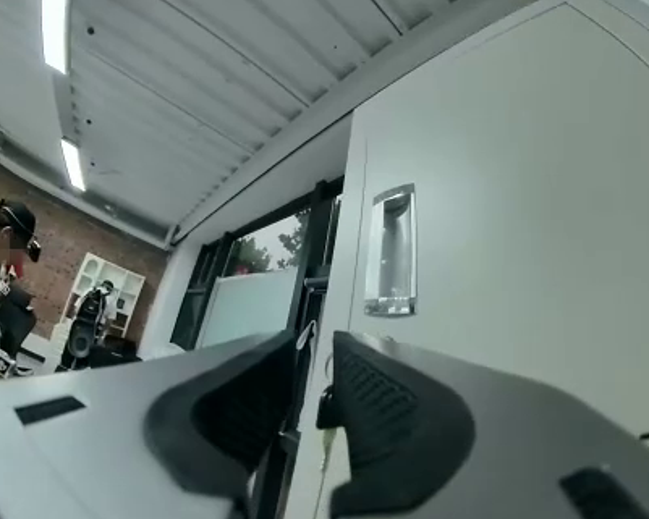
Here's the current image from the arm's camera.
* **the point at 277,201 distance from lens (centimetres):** 207
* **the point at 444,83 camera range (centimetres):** 19
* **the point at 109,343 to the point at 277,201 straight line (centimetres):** 213
